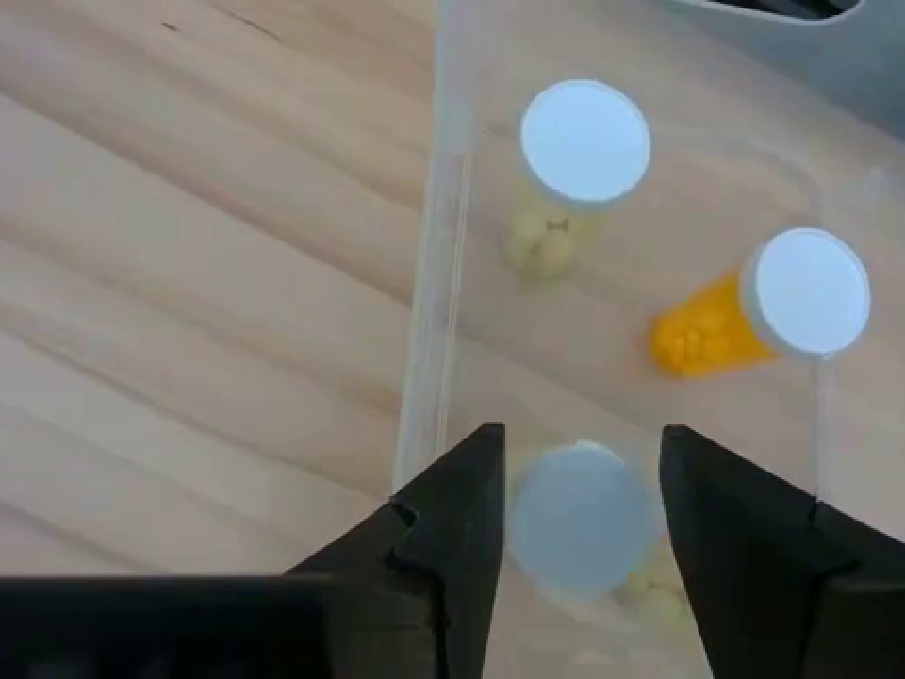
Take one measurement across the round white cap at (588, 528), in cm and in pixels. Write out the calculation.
Actual size ≈ 2.3 cm
Edges: (528, 468), (631, 571)
Size in pixels = sqrt((631 - 528)^2 + (571 - 468)^2) = 146 px
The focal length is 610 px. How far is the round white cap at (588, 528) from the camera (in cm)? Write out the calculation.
Depth = focal length * actual size / size in pixels = 610 * 2.3 / 146 = 9.6 cm
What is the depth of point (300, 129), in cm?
18.4
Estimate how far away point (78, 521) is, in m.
0.16
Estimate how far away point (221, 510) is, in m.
0.16
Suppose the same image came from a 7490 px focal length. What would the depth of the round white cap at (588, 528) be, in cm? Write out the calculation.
Depth = focal length * actual size / size in pixels = 7490 * 2.3 / 146 = 118.0 cm
